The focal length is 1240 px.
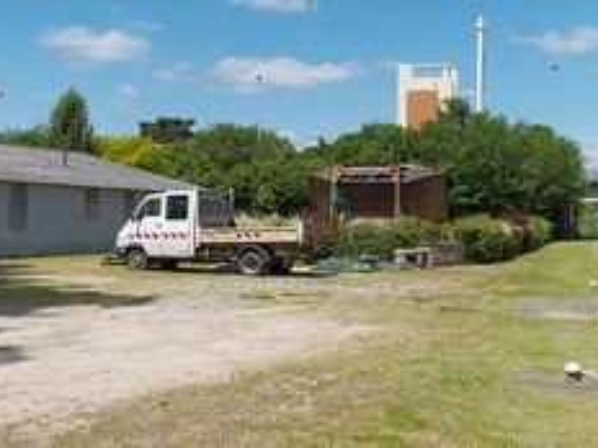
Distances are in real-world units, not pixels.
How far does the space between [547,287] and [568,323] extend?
7166mm

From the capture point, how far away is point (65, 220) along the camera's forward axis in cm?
3538

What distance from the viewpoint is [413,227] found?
97.3ft

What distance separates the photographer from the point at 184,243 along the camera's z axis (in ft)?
83.5

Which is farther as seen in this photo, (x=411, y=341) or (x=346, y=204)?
(x=346, y=204)

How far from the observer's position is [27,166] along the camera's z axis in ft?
117

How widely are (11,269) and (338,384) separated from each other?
1839cm

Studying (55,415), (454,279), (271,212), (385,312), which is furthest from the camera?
(271,212)

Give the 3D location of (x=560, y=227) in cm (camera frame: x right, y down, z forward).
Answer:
(1306, 19, 6425)

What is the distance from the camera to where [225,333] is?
508 inches

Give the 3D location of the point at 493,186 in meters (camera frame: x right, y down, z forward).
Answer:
(8.04, -1.56, 52.93)

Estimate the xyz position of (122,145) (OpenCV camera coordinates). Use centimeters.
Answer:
(-1062, -474, 7424)

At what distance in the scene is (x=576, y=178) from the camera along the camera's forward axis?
61183mm

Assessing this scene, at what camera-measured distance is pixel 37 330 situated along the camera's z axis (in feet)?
42.3

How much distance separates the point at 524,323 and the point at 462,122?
52.7 meters

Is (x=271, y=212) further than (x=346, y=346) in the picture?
Yes

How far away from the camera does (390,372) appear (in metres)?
9.84

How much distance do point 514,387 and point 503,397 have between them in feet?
1.72

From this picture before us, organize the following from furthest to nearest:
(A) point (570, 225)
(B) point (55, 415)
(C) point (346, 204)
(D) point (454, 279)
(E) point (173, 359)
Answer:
(A) point (570, 225) > (C) point (346, 204) > (D) point (454, 279) > (E) point (173, 359) > (B) point (55, 415)

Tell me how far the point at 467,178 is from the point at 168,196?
94.2 feet

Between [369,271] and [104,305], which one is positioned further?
[369,271]

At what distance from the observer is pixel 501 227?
33.7m

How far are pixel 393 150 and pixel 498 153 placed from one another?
16.2 ft
